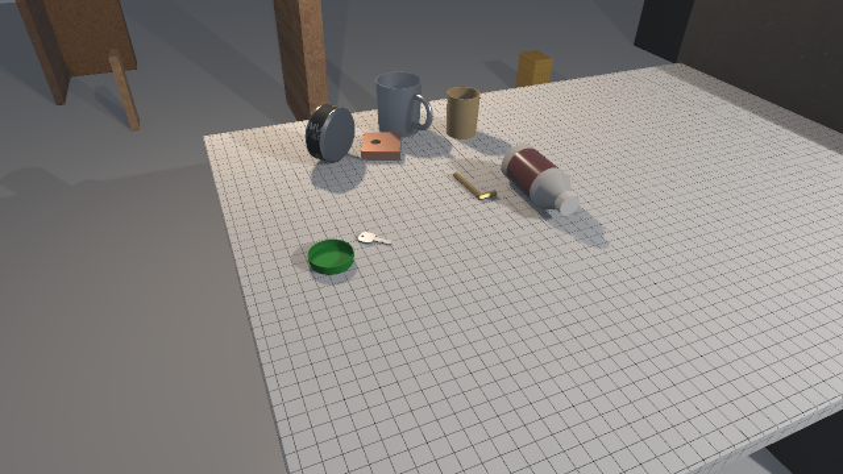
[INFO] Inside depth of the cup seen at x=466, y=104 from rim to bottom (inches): 2.7 in
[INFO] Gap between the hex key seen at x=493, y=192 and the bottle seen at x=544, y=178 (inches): 1.1 in
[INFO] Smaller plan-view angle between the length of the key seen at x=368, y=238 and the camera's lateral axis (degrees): 19°
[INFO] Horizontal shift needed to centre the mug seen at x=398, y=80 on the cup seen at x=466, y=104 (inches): 4.2 in
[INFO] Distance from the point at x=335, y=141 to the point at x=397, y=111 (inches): 5.1 in
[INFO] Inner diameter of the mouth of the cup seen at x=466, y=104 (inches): 2.0 in
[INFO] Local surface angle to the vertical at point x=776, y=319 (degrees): 90°
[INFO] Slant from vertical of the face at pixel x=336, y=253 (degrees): 88°
